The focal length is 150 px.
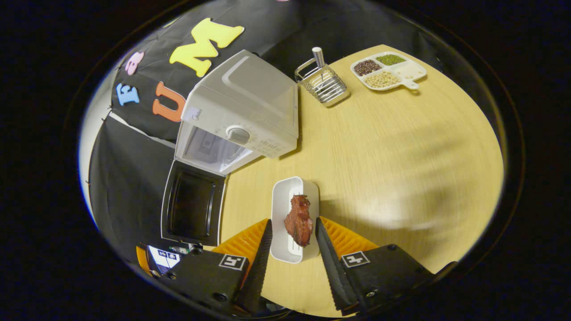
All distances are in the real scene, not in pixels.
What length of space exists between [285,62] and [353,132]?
483 millimetres

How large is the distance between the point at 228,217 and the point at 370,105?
0.56m

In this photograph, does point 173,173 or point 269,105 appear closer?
point 269,105

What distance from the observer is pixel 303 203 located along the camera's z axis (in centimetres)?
13.9

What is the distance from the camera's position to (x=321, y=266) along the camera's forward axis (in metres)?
0.17

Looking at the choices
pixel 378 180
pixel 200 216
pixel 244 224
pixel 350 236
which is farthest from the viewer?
pixel 200 216

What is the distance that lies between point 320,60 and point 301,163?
22.7cm

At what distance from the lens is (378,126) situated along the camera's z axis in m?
0.19

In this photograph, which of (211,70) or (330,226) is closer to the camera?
(330,226)

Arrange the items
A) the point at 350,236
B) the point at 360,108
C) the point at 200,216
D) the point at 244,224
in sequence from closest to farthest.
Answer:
the point at 350,236 → the point at 360,108 → the point at 244,224 → the point at 200,216

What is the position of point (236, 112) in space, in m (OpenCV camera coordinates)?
(-0.080, -0.091, 0.198)

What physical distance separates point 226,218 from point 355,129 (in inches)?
20.00

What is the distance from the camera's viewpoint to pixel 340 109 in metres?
0.26

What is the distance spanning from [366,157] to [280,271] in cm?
29.9

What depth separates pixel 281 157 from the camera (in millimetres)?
345

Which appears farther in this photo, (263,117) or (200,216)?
(200,216)

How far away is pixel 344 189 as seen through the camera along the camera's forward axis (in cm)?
20.4

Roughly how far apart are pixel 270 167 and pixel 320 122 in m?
0.17

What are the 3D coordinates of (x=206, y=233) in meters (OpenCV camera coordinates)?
(-0.314, 0.304, 0.416)

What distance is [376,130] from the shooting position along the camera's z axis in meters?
0.19

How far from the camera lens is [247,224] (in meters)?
0.35

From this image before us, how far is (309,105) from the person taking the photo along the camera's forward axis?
34.0 cm

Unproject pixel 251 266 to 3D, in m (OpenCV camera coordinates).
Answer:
(-0.023, 0.073, 0.064)
